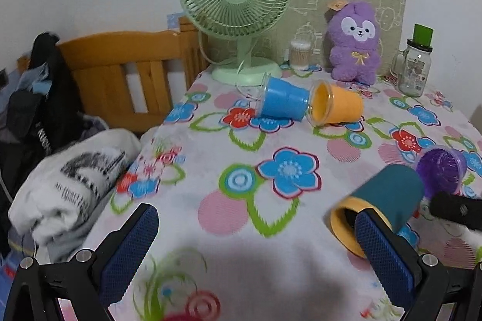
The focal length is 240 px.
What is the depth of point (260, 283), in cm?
18.6
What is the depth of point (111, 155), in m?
0.48
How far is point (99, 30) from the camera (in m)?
0.61
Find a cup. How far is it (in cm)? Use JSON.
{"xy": [333, 103], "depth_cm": 35.0}
